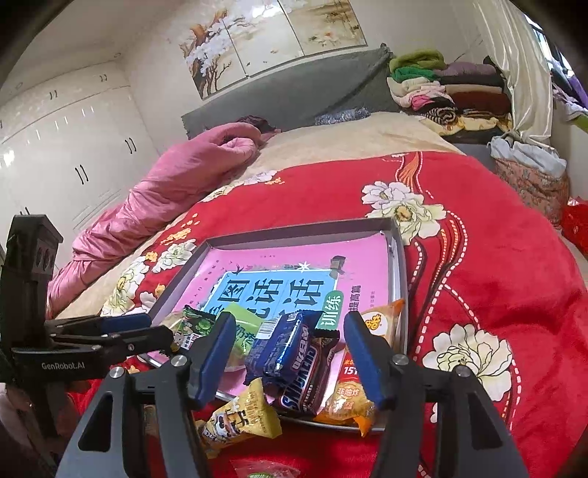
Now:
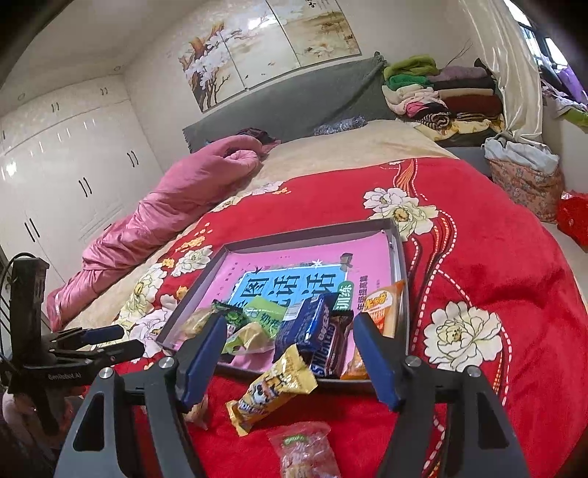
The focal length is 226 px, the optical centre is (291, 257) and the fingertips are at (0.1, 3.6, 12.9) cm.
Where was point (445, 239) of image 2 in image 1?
[454, 247]
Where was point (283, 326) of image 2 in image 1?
[255, 345]
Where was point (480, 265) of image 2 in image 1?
[491, 280]
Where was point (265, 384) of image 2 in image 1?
[227, 417]
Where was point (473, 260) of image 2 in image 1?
[484, 274]
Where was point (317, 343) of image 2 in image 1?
[291, 373]
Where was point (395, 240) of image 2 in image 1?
[396, 244]
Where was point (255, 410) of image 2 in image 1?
[218, 440]
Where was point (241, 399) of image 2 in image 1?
[205, 424]
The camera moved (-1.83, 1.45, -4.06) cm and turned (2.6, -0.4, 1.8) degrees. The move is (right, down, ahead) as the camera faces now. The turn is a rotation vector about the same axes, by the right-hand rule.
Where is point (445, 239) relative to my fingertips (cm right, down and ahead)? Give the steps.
Match in image 1: (454, 247)
Lens distortion: significant, but it mostly cancels in the depth
With the camera's turn undone = (454, 247) rotated by (-2.6, 0.4, -1.8) degrees = (456, 252)
Parallax in y = 252 - 239 = 13 px
Pixels from centre = 252 - 257 = -5 px
Depth = (focal length * move down - pixels from centre * move ahead) / parallax = (226 * 1.45 - (-5) * (-4.06)) / 13 = (327.7 - 20.3) / 13 = 307.4 / 13 = 23.6 cm
Right of the camera ≈ 19.4 cm
Down from the camera ≈ -2.2 cm
From the fingertips = (right, down, depth) - fingertips = (19.4, -2.2, 23.6) - (0.1, 3.6, 12.9) = (19.3, -5.8, 10.7) cm
If I closed now, would that point be between the fingertips? no
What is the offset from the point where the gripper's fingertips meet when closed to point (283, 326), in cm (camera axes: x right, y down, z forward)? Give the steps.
Match in image 1: (255, 345)
Lens distortion: too large to triangulate
Depth by eye ≈ 21.1 cm
Right of the camera ≈ -0.7 cm
Down from the camera ≈ 6.7 cm
From the fingertips = (right, down, depth) - fingertips = (-0.7, 6.7, 21.1) - (0.1, 3.6, 12.9) = (-0.8, 3.1, 8.2) cm
If I closed now, would that point be between the fingertips? no
